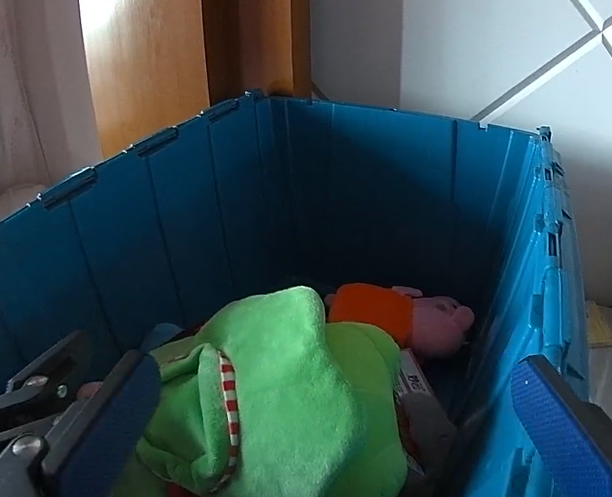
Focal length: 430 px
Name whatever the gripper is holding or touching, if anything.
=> Nothing is clearly held.
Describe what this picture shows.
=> A gripper reaches over a deep blue plastic bin with a green plush toy, a pink and orange plush toy and other items inside.
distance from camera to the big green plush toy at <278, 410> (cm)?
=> 21.5 centimeters
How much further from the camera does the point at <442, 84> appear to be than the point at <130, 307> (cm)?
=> 15.7 centimeters
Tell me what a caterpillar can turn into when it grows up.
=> A caterpillar turns into a butterfly or a moth.
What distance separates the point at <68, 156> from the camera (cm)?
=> 112.0 centimeters
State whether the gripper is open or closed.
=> The gripper is open.
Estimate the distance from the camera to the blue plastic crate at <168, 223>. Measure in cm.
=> 44.6 centimeters
